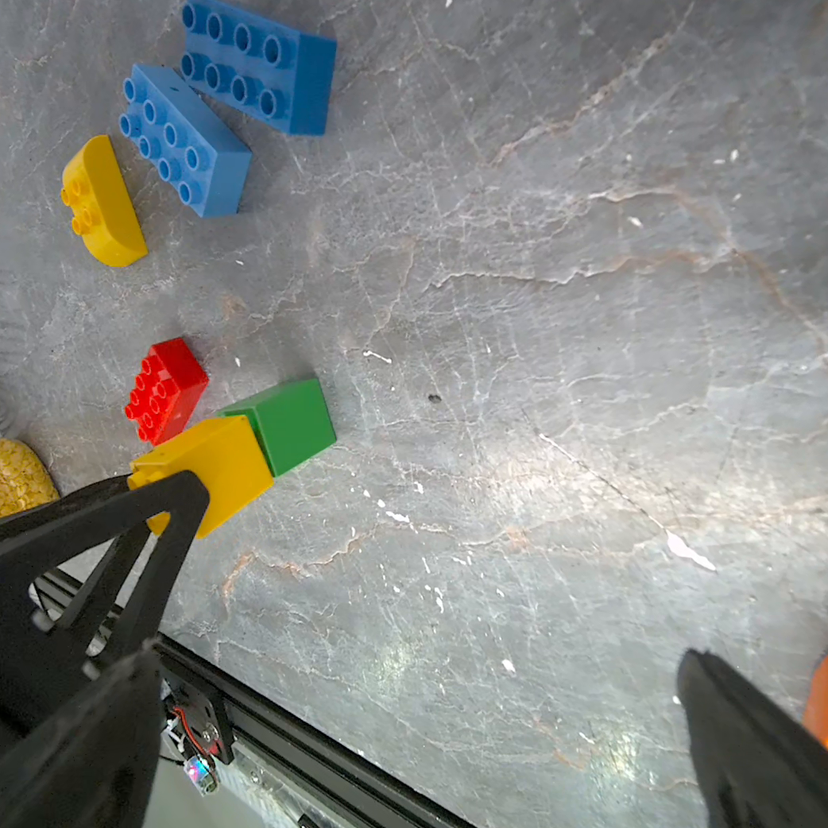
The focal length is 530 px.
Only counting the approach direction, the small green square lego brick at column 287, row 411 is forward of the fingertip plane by 14.5 cm.
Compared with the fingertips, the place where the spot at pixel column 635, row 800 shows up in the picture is lower.
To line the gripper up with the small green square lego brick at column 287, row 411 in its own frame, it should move 6.3 cm left and 3.1 cm down.
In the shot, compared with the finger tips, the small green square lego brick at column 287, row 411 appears higher.
